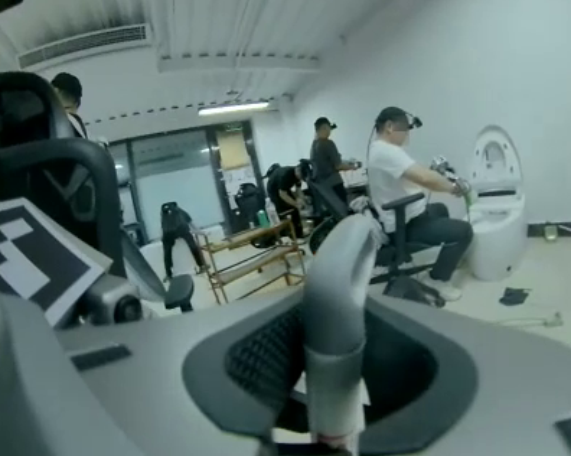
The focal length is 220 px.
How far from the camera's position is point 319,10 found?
1.780 metres

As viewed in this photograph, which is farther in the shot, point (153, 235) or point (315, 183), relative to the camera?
point (153, 235)

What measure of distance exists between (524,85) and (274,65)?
3.159 m

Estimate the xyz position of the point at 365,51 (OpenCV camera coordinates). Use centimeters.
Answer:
(93.6, -221.2, 202.3)

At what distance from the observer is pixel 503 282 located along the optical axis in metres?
0.988

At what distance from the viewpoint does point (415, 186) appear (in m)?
1.069

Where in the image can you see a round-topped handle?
[339, 318]

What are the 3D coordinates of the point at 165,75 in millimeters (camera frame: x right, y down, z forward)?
(-1744, -1923, 2394)

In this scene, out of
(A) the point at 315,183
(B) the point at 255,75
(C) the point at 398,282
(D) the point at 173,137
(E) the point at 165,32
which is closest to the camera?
(C) the point at 398,282

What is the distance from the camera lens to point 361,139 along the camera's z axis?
2702 mm

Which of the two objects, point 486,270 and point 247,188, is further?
point 247,188

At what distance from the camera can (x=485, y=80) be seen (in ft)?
3.342

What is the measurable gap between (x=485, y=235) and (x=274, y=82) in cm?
411.4

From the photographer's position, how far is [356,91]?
2.442 metres

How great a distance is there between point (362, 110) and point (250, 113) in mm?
2522

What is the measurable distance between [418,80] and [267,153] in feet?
10.357

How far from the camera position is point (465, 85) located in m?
1.201

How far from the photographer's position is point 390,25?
155.3cm
